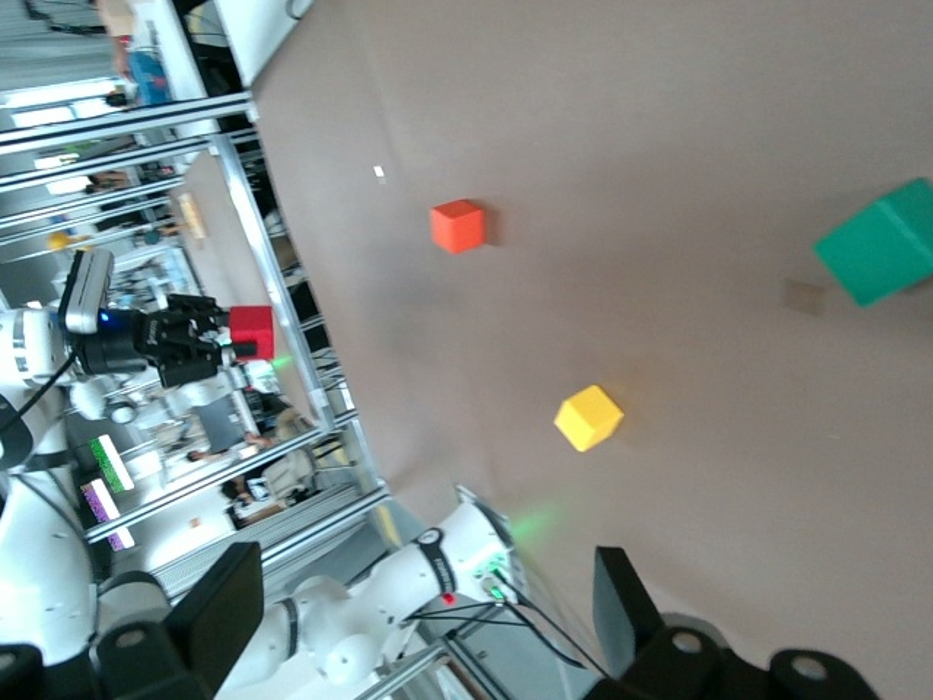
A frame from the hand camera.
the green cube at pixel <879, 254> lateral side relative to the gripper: Right
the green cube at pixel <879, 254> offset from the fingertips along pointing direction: 16.6 cm
